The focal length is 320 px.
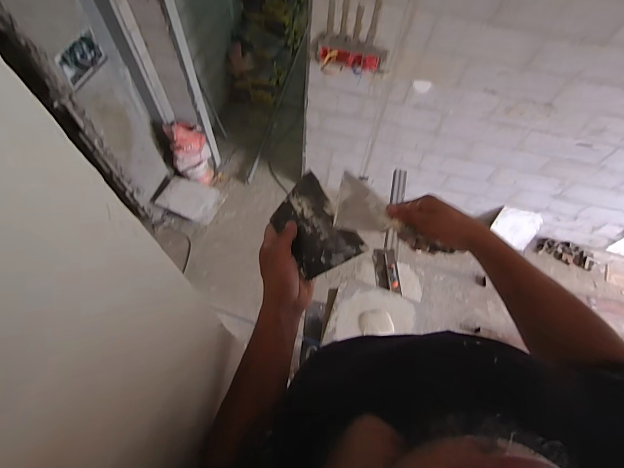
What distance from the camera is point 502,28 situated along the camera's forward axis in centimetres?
176.8

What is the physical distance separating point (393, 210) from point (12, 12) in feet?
6.986

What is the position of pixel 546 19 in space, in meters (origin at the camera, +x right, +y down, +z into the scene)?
(1.276, -1.164, 1.689)

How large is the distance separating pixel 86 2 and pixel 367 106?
198.1 centimetres

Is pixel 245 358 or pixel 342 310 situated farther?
pixel 342 310

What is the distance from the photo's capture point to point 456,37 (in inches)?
73.08

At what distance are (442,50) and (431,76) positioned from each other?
184mm

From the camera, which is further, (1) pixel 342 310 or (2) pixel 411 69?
(2) pixel 411 69

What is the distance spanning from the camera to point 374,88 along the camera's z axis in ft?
7.405

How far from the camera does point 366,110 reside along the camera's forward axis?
2.459 m

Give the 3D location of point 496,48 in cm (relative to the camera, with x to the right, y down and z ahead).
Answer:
(111.0, -110.8, 187.0)

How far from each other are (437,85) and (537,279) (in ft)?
6.981

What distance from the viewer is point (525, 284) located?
0.408 meters

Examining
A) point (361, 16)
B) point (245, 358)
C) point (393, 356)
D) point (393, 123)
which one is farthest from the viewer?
point (393, 123)

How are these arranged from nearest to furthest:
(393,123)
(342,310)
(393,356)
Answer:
(393,356), (342,310), (393,123)

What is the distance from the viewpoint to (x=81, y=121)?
2035 mm

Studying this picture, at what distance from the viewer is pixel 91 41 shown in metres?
1.956

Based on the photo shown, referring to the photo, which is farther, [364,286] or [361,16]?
[361,16]

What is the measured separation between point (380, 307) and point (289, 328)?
1239 mm

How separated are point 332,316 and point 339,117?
5.686 feet

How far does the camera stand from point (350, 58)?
2105 millimetres

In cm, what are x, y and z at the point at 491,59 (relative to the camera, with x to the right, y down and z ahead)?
(111.3, -107.4, 193.3)

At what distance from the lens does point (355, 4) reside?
182.4 cm
